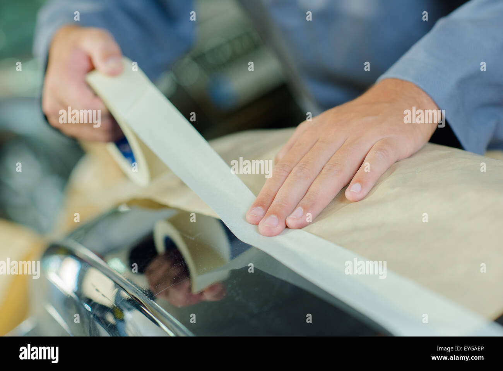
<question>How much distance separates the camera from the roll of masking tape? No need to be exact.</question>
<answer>58cm</answer>
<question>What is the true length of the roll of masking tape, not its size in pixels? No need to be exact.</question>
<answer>11cm</answer>
